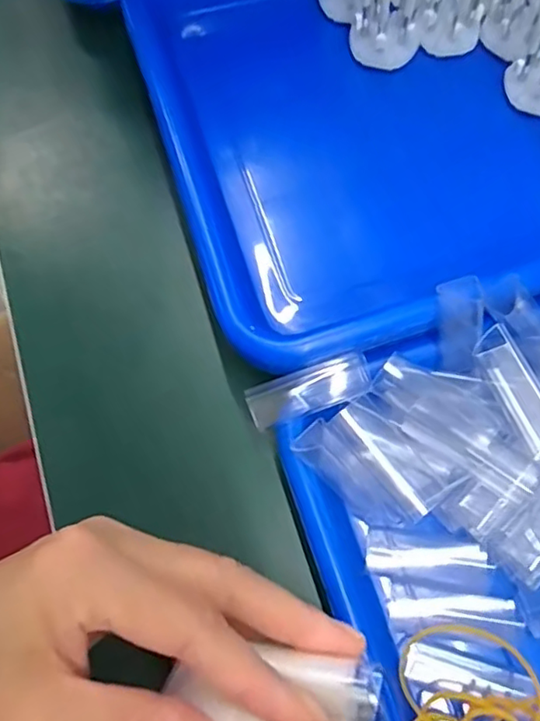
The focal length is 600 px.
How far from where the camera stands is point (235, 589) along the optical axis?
8.19 inches

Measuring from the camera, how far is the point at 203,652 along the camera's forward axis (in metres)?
0.184

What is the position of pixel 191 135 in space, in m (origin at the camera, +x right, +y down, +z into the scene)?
(-0.039, -0.120, 0.323)

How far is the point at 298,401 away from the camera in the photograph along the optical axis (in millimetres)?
269

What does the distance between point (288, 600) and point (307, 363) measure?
0.098m

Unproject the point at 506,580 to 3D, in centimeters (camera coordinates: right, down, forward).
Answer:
(10.5, 9.6, 25.5)

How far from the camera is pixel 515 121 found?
321mm

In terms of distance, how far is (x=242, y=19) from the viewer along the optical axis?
0.353 m

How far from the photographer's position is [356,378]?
0.898 feet

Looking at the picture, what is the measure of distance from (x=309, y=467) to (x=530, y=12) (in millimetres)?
284

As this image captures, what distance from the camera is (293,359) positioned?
263 millimetres

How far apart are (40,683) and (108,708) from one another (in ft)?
0.069

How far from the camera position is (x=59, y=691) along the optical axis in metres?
0.186

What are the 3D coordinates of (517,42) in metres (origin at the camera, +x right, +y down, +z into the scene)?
(0.144, -0.183, 0.327)

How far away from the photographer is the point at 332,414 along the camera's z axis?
264 mm
